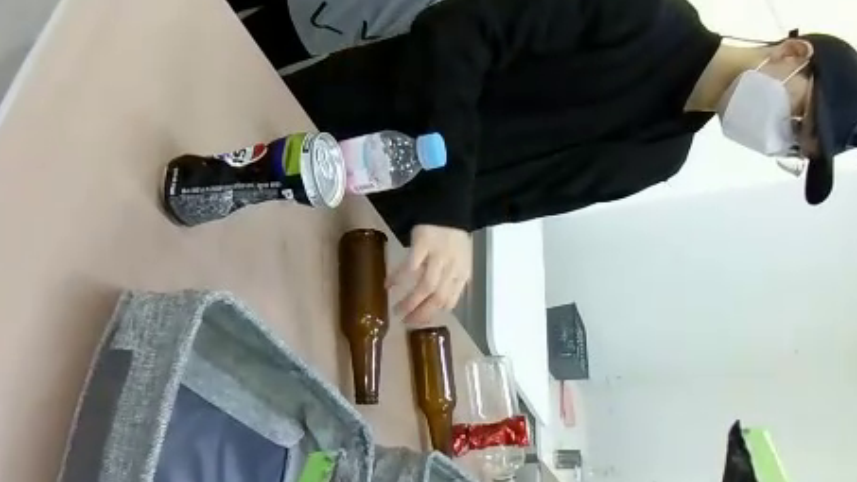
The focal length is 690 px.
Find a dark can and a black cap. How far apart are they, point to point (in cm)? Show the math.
Dark can: pixel (297, 167), depth ≈ 46.2 cm
Black cap: pixel (844, 82), depth ≈ 77.0 cm
Difference across the image ≈ 68.2 cm
Depth difference = 77.0 - 46.2 = 30.8 cm
Straight-line distance = sqrt(difference across the image^2 + depth difference^2) = sqrt(68.2^2 + 30.8^2) = 74.8 cm
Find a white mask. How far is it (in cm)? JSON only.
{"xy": [757, 110], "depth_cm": 83.3}
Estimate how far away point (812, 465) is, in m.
3.155
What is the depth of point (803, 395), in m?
3.335
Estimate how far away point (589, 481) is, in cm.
359.6
